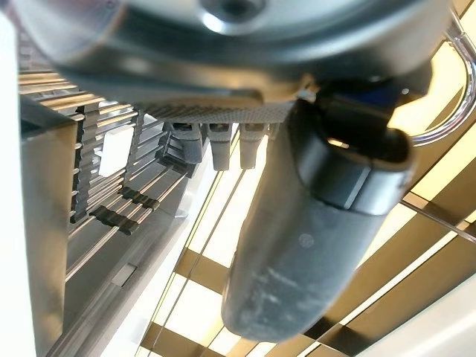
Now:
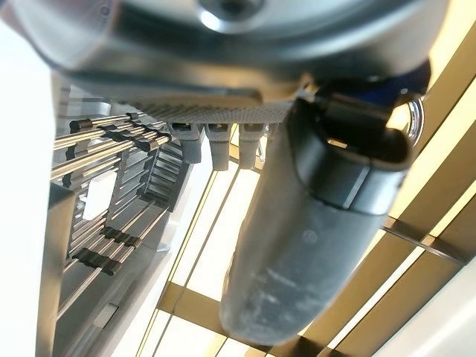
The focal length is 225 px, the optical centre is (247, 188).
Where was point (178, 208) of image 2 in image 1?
[197, 174]
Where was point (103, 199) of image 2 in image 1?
[119, 156]
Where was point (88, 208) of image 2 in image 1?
[103, 164]
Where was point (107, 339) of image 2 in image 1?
[125, 297]
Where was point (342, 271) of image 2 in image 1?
on the gripper
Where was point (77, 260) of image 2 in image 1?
[94, 218]
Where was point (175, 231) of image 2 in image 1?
[192, 200]
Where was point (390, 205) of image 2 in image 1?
on the gripper
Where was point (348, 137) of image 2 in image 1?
on the gripper
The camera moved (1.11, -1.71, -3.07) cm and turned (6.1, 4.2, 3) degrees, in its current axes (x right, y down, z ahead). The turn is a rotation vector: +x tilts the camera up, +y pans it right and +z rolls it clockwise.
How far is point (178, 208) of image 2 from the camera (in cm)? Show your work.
Same point in image 1: (197, 174)
Lens distortion: small
Corrected for the turn = (197, 174) rotated by (-6.1, -4.2, -3) degrees = (179, 201)
Parallax in y = 201 - 208 = -7 px, too small to triangulate
Depth by eye: about 54.9 cm
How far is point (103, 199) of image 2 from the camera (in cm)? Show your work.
Same point in image 1: (119, 156)
Lens distortion: small
Corrected for the turn = (119, 156) rotated by (-6.1, -4.2, -3) degrees = (96, 187)
Parallax in y = 187 - 199 = -12 px
Pixels from centre = 187 - 188 = -1 px
Depth = (focal length * move down - pixels from centre * move ahead) / parallax = (225 * (-1.71) - (-1) * (-3.07)) / (-12) = (-384.75 - 3.07) / (-12) = -387.82 / (-12) = 32.3 cm
